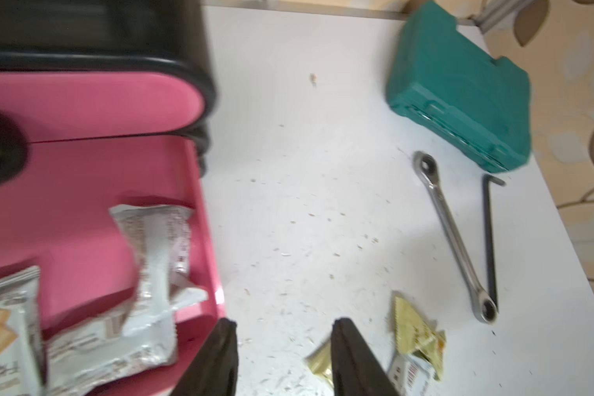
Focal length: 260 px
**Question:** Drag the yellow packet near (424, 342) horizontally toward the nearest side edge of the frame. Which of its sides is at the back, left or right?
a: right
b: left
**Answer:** b: left

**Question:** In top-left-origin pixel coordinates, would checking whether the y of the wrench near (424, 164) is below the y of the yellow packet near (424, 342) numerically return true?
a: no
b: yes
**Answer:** b: yes

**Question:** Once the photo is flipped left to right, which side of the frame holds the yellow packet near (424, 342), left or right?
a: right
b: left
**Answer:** b: left

